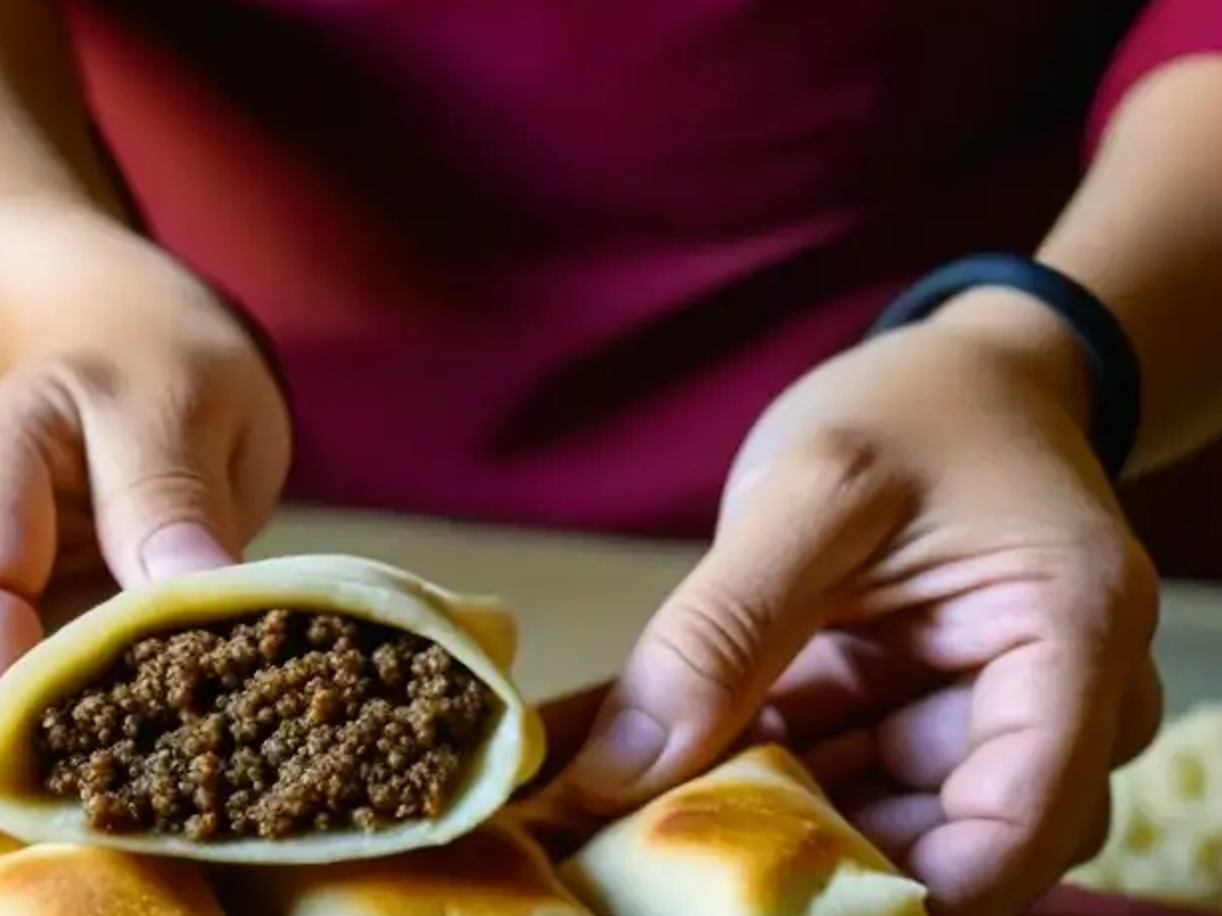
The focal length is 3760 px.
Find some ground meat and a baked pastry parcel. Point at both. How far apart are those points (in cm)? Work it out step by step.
Ground meat: at (265, 728), depth ~ 75.0 cm
Baked pastry parcel: at (257, 718), depth ~ 74.8 cm
Offset across the image ~ 0.3 cm
Depth offset = 75.0 - 74.8 = 0.2 cm
Total distance = sqrt(offset across the image**2 + depth offset**2) = sqrt(0.3**2 + 0.2**2) = 0.4 cm
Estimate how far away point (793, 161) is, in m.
0.969
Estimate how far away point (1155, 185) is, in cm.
89.7
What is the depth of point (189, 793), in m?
0.749
